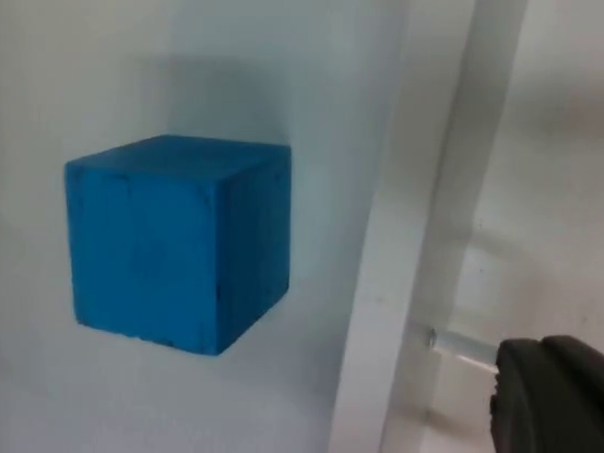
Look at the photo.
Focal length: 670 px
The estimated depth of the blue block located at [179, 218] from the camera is 179mm.
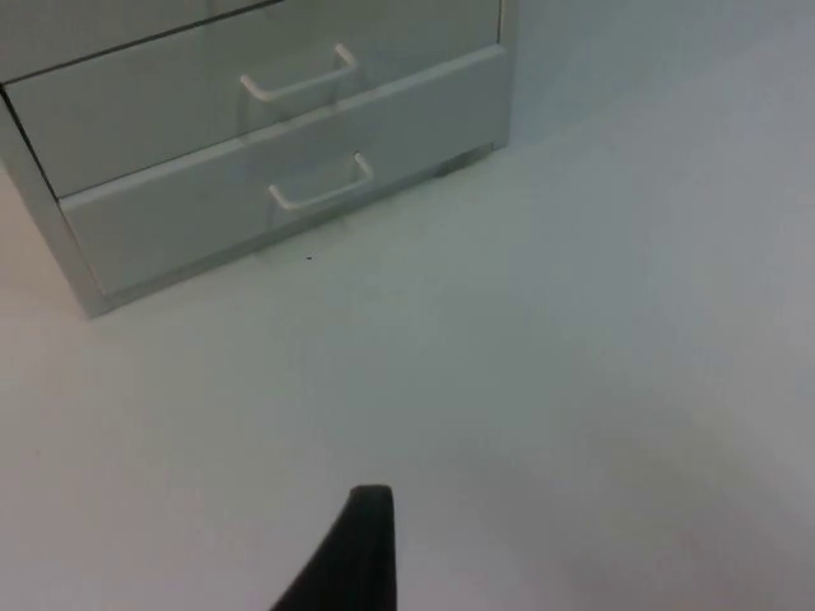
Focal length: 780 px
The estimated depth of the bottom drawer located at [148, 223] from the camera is 492mm.
